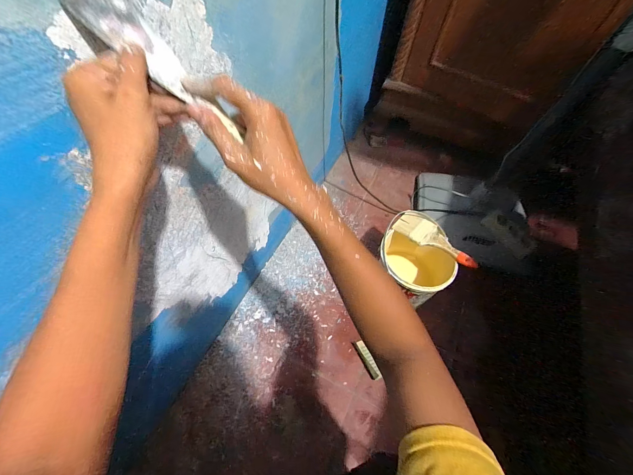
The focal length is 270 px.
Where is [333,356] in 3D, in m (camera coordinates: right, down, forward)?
(0.044, 0.304, 0.689)

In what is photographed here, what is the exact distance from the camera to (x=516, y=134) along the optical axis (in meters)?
0.77

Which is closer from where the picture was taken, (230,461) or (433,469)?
(433,469)

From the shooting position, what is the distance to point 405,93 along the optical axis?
0.99 m

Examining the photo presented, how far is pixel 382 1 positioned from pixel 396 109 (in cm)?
33.9

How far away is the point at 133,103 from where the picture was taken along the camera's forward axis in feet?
0.67

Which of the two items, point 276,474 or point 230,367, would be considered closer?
point 276,474

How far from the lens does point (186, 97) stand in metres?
0.25

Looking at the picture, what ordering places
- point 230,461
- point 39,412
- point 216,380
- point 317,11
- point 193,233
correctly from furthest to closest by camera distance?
point 216,380, point 230,461, point 317,11, point 193,233, point 39,412

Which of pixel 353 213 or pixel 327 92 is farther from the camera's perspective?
pixel 353 213

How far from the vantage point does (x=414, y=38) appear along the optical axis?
851 mm

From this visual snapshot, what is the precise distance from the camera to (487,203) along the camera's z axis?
2.852 feet

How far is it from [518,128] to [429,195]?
29.2cm

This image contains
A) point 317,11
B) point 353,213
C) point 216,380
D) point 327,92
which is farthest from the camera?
point 353,213

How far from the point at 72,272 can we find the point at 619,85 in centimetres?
90.4

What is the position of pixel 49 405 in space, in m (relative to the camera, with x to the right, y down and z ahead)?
(-0.195, 0.123, 0.197)

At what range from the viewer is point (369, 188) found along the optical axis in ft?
3.31

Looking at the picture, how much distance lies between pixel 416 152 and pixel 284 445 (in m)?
1.05

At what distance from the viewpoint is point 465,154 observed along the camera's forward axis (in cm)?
95.2

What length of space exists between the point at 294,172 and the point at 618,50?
2.455 feet

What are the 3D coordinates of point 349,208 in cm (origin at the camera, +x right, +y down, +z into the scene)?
(11.7, -10.1, 94.8)

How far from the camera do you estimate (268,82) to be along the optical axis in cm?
46.8

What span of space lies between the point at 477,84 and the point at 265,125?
0.95 meters
